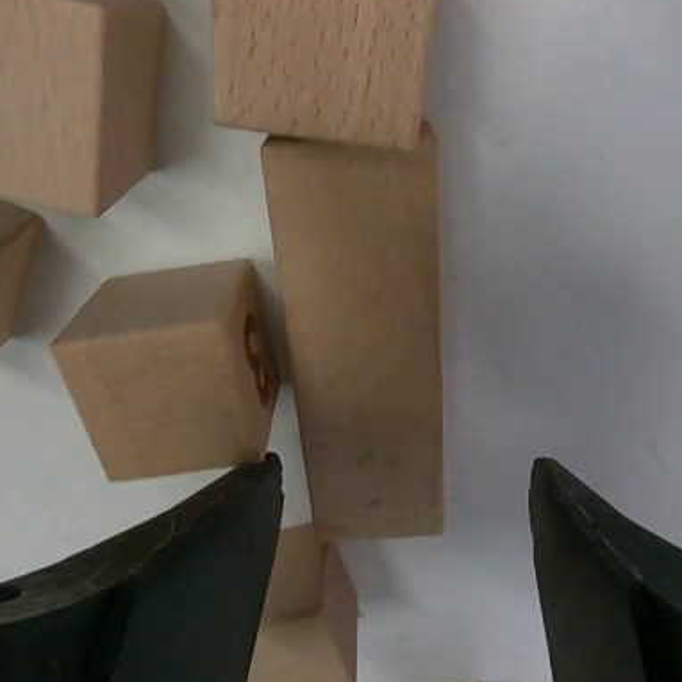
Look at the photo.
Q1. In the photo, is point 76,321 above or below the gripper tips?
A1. above

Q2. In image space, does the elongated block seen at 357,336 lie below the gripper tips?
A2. no

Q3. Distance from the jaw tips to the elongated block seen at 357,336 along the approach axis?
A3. ~1.0cm

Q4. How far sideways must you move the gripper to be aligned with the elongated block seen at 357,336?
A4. left: 0.8cm

